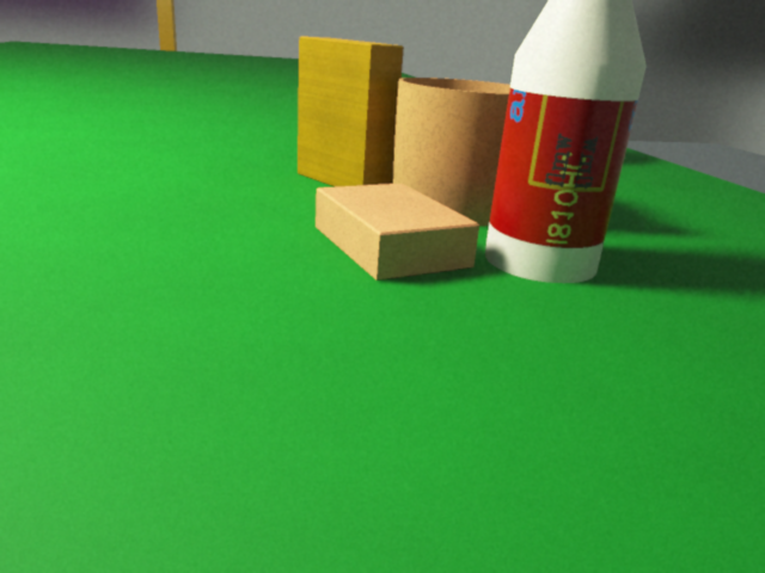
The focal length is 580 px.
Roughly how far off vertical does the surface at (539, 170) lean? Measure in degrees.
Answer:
~0 deg
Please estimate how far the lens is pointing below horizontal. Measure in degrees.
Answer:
~24 deg
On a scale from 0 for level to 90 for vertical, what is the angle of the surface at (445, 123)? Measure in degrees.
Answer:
~89 deg
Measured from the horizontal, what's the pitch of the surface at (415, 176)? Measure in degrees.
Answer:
~88 deg
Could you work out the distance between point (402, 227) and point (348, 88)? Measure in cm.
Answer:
~12.9 centimeters
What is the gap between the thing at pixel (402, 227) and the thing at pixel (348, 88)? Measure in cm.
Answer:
~4.4 centimeters
